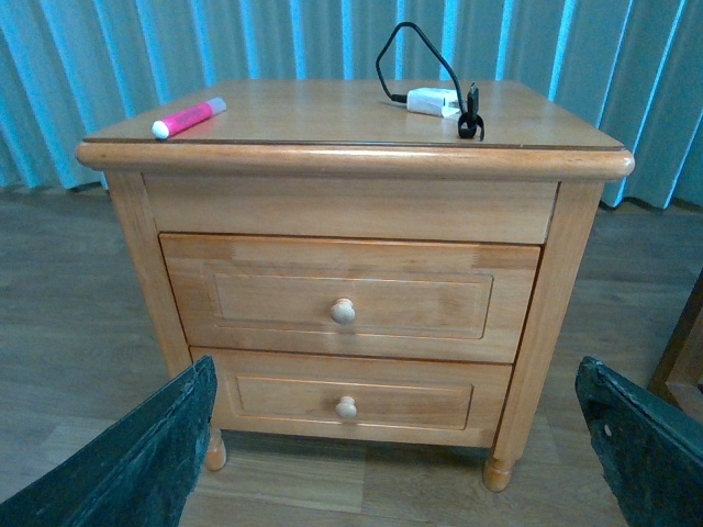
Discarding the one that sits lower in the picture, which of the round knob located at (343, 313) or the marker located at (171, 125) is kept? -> The marker
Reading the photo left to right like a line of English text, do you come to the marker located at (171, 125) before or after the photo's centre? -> Before
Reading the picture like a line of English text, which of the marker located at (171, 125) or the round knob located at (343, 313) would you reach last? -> The round knob
